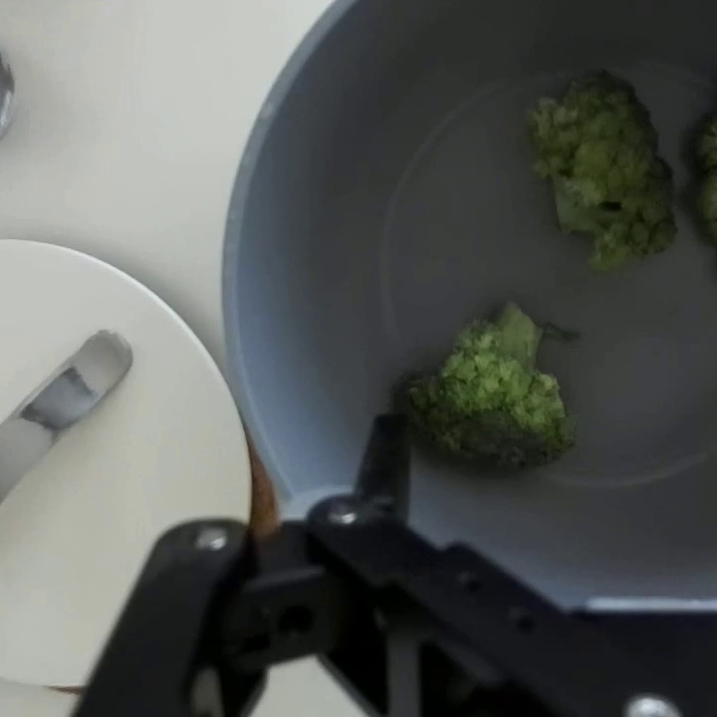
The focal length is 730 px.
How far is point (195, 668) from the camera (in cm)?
8.4
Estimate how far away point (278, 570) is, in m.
0.111
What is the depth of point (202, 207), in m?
0.302
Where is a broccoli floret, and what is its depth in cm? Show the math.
Location: (604, 170)
Endpoints: (569, 83), (636, 257)
Span in the image = √((636 - 569)² + (257 - 83)²) = 186 px
Actual span ≈ 6.4 cm
Distance from the camera = focal length × actual span / span in the image = 730 × 6.4 / 186 = 25.1 cm
